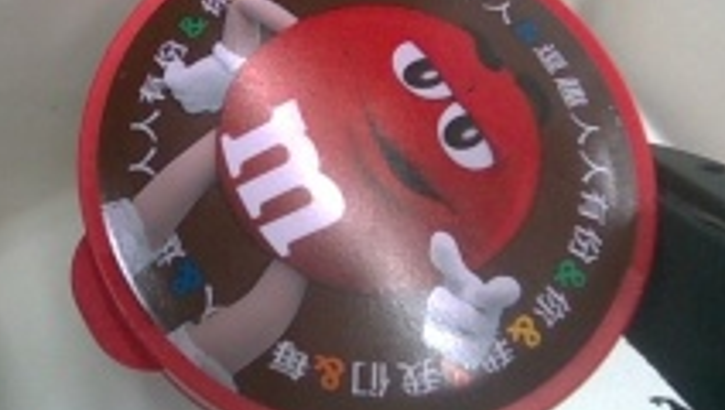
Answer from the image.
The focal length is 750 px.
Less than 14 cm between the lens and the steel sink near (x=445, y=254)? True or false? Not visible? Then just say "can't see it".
can't see it

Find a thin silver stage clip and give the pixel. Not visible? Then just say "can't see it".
can't see it

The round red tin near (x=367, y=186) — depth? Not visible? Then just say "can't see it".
~8.0 cm

